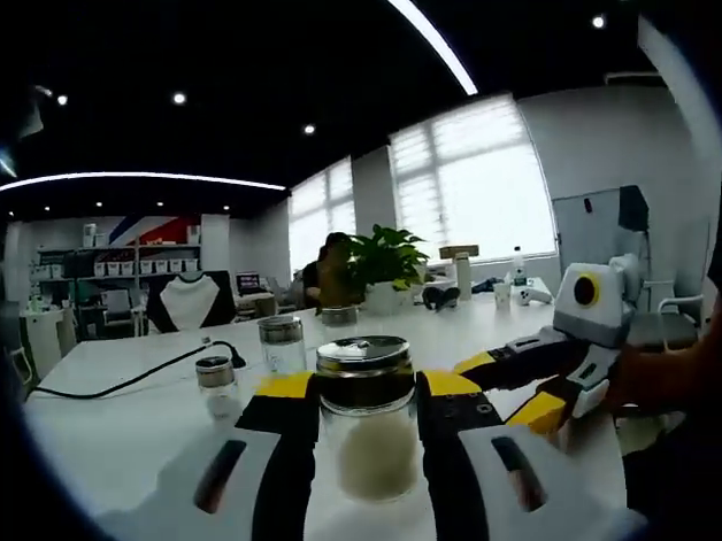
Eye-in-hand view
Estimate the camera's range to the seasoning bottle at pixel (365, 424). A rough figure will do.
0.1 meters.
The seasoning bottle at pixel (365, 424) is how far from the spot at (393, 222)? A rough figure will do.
2.8 meters.
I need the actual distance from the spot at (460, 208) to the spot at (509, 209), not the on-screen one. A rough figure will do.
0.5 meters.
